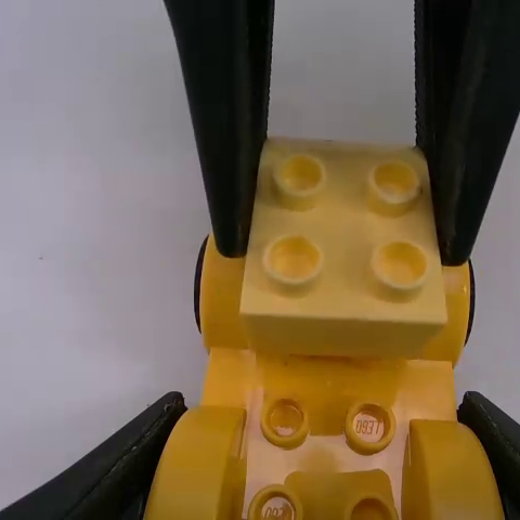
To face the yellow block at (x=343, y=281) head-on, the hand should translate 0.4 cm to the right and 4.0 cm up.
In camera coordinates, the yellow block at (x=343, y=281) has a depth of 6.9 cm.
